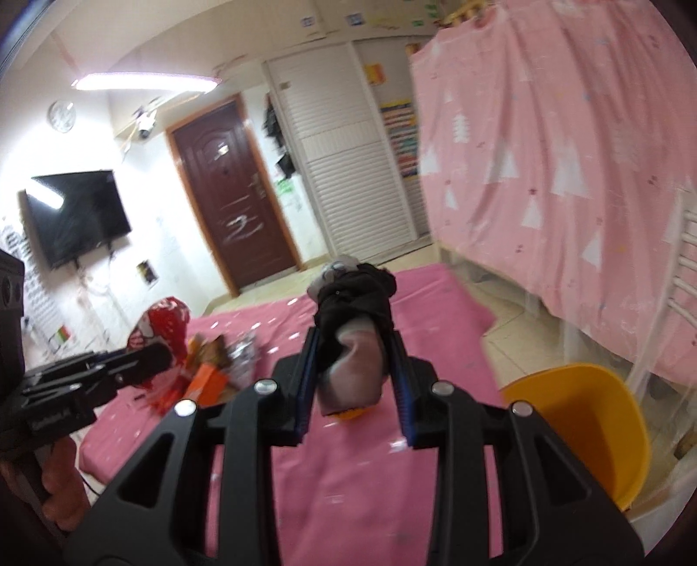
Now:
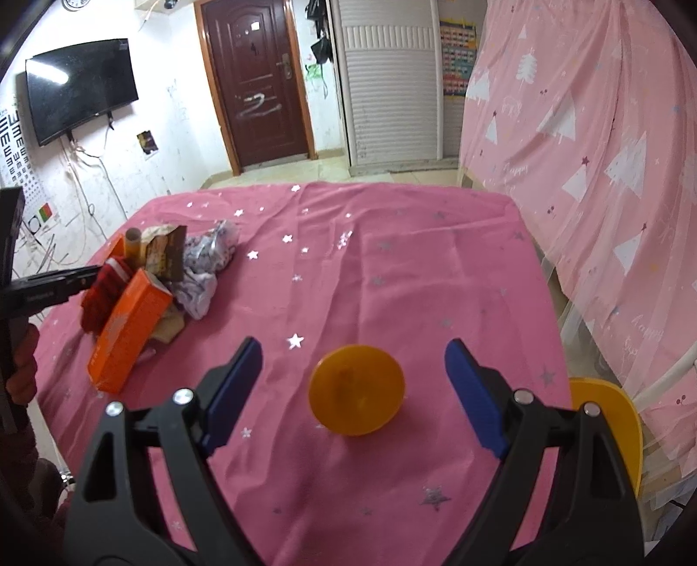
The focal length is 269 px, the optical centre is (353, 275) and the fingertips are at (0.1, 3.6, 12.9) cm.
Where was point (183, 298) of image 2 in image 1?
[234, 378]
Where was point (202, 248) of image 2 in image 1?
[240, 351]
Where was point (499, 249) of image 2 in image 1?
[432, 303]
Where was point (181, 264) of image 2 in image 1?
[229, 359]
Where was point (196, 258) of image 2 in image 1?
[237, 355]
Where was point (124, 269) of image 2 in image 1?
[187, 370]
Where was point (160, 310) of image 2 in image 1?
[221, 387]
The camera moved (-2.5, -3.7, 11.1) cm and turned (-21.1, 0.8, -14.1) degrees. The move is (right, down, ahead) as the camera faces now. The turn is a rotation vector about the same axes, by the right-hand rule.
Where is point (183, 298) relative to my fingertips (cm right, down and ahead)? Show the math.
Same point in image 1: (234, 378)
Lens distortion: too large to triangulate
Depth ≈ 15.9 cm
Right of the camera ≈ -11.8 cm
Down from the camera ≈ 1.6 cm
Offset = (right, down, depth) - fingertips = (-11.8, 1.6, 15.9) - (0.1, 3.6, 12.9) = (-11.9, -2.0, 3.0) cm
If I closed now, would that point be between the fingertips? no
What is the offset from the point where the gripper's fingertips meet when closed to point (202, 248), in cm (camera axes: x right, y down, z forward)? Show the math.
Same point in image 1: (240, 351)
Lens distortion: large, but it has little effect on this depth
Without the rotation = (240, 351) rotated by (21.1, -0.8, 14.1) degrees = (235, 221)
Shift in x = 235 - 202 = 33 px
Pixels from centre = 235 - 353 = -118 px
Depth = (focal length × move right - pixels from centre × move ahead) / shift = (269 × (-2.5) - (-118) × 11.1) / 33 = (-672.5 - (-1309.8)) / 33 = 637.3 / 33 = 19.3 cm
Right of the camera ≈ -12.3 cm
Down from the camera ≈ -2.2 cm
Offset = (right, down, depth) - fingertips = (-12.3, -2.2, 19.3) - (0.1, 3.6, 12.9) = (-12.4, -5.8, 6.4) cm
If I closed now, would that point be between the fingertips? no
